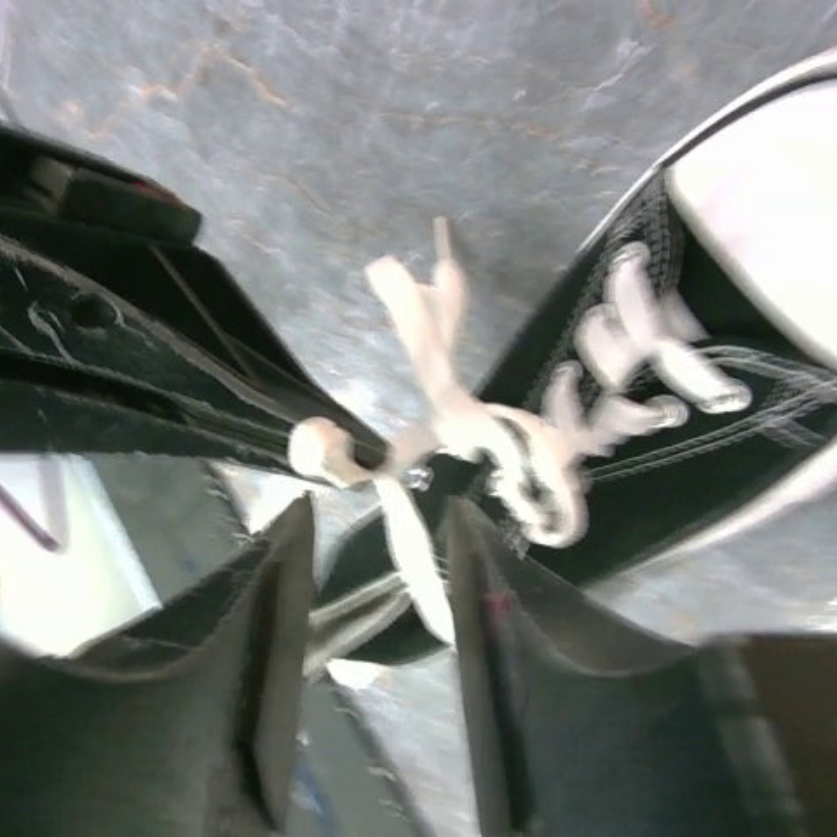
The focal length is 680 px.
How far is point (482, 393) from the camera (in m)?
0.22
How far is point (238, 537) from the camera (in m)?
0.38
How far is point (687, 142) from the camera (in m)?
0.17
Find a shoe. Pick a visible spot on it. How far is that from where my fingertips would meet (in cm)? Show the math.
Where the fingertips would meet: at (380, 515), depth ≈ 14.9 cm
Shoe: at (738, 340), depth ≈ 15.9 cm
Ahead = object depth − fingertip depth = 15.9 − 14.9 = 1.0 cm
Right of the fingertips ≈ 8.4 cm
Down from the fingertips ≈ -3.9 cm
Total distance = √(ahead² + right² + down²) = √(1.0² + 8.4² + (-3.9)²) = 9.3 cm
